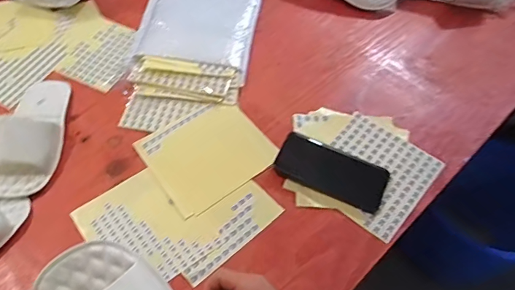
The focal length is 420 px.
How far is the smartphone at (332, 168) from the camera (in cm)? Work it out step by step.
Edge pixels: (279, 150), (383, 194)
Real size parallel to the image plane ≈ 17.0 cm
Apparent size = √((383 - 279)² + (194 - 150)²) = 113 px
Distance = focal length · real size / apparent size = 420 · 17.0 / 113 = 63.2 cm
